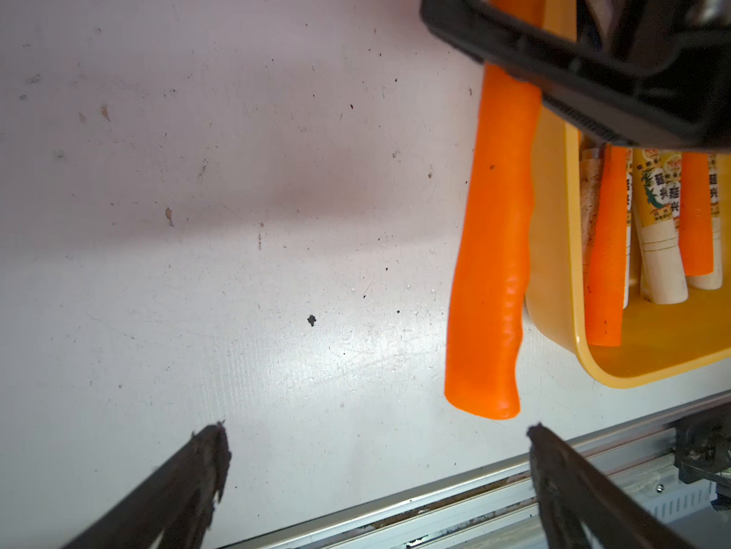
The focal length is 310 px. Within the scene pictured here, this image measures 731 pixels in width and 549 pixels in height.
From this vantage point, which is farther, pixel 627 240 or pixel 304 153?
pixel 627 240

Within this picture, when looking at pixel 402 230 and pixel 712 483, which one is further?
pixel 712 483

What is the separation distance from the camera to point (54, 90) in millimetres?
175

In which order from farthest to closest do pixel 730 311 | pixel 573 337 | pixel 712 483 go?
pixel 712 483
pixel 730 311
pixel 573 337

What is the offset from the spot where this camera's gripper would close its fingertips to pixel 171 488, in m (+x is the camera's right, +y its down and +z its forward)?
(-0.047, -0.003, -0.023)

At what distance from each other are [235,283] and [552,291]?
0.719ft

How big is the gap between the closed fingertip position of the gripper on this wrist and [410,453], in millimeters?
195

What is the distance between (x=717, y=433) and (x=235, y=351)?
506mm

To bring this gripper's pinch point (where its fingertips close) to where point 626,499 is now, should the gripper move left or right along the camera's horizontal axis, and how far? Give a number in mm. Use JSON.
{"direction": "right", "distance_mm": 54}

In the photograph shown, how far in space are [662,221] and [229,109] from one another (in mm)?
335

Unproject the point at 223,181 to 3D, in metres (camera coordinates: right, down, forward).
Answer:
(-0.092, -0.057, 0.201)

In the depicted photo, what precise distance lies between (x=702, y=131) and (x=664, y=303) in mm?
255

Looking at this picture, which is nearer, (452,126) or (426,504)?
(452,126)

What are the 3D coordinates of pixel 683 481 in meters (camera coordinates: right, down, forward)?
(0.358, 0.218, 0.339)

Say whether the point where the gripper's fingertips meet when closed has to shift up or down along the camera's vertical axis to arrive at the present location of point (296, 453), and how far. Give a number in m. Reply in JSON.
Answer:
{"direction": "down", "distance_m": 0.081}

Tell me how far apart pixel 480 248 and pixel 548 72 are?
0.051 meters

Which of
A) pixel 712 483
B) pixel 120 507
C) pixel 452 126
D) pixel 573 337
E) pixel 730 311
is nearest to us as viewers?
pixel 120 507

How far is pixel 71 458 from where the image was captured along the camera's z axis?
0.207m

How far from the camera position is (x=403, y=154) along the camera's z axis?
8.78 inches

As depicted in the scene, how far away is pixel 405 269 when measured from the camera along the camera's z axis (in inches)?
9.33

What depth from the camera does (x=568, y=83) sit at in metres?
0.082

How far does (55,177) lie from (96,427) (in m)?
0.150

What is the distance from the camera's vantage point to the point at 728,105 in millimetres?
66

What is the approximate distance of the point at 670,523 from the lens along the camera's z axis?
348 millimetres

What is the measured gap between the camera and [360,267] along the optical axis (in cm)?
22.9

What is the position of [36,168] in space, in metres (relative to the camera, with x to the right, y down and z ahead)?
(-0.189, -0.057, 0.179)

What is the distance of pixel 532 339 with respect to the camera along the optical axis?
0.272 metres
